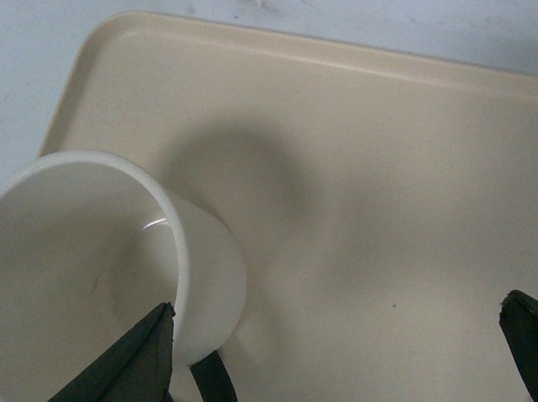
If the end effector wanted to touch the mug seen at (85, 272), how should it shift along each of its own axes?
4.6in left, 2.6in down, 3.8in forward.

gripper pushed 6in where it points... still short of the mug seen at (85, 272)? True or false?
False.

